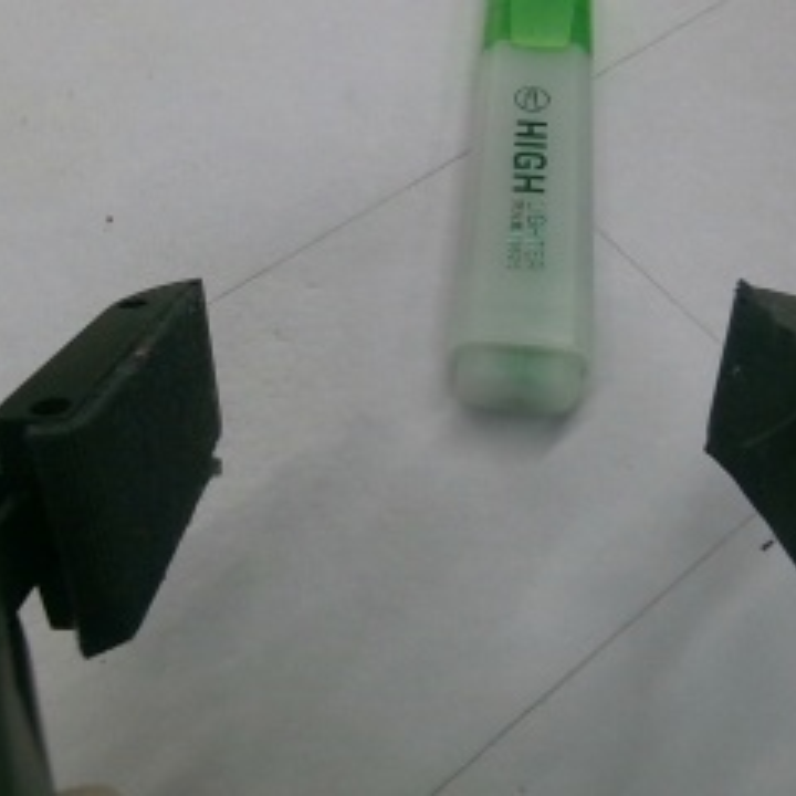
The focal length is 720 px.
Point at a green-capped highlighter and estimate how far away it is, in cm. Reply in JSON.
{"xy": [522, 316], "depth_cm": 12.1}
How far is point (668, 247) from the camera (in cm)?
14.5
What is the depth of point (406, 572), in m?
0.118
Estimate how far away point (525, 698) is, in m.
0.109
